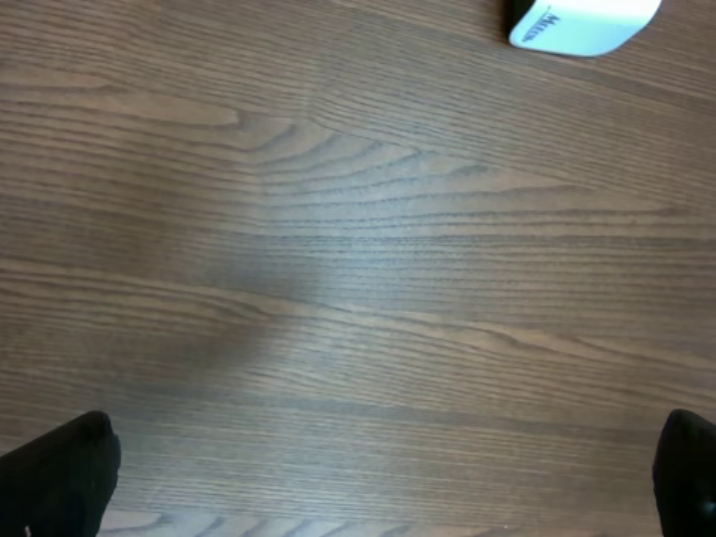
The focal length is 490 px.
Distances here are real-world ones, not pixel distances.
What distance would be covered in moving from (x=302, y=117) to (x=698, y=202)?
34.3 centimetres

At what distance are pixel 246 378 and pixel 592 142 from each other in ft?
1.065

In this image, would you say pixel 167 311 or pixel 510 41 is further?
pixel 510 41

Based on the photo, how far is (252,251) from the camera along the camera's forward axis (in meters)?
0.337

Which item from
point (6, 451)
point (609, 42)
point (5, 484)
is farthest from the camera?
point (609, 42)

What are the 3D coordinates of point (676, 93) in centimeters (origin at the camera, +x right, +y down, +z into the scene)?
(26.6, -14.7, 40.3)

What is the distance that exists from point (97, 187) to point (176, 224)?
0.179 feet

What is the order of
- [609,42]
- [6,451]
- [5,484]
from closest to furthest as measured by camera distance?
1. [5,484]
2. [6,451]
3. [609,42]

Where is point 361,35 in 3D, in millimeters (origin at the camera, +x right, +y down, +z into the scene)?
(3, -167, 346)

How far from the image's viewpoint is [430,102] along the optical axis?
0.359 meters

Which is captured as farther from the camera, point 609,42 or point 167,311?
point 609,42

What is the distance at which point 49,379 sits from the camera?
1.030 feet

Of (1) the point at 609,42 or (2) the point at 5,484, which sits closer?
(2) the point at 5,484

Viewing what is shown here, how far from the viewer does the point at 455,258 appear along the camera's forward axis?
0.369 meters

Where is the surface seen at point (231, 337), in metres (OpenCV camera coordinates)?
(-0.088, 0.048, 0.337)

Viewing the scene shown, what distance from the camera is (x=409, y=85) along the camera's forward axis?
35.5 centimetres

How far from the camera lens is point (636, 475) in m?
0.414

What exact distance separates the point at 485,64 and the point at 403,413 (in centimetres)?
27.2

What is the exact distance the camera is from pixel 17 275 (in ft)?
1.007

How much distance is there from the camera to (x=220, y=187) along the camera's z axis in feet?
1.085

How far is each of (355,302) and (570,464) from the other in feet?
0.754

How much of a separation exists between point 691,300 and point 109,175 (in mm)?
470

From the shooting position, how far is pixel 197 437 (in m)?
0.336
